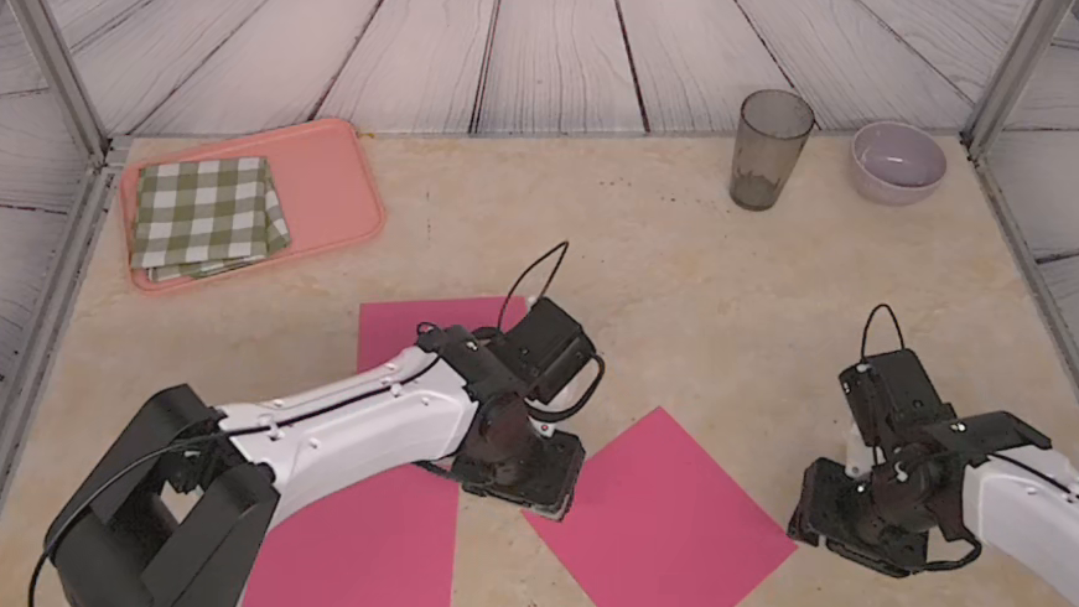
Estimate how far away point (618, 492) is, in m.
0.963
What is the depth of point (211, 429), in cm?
50.1
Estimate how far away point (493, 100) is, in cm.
124.2
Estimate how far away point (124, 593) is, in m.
0.469
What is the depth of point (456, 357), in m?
0.648
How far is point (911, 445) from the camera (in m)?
0.647
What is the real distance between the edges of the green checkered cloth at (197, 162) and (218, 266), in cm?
15.8
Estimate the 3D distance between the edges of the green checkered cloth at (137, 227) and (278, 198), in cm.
17.3
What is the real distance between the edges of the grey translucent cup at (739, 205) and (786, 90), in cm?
14.8
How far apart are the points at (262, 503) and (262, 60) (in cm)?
81.6
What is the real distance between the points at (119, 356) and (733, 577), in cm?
68.3
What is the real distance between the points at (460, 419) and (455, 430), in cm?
0.9
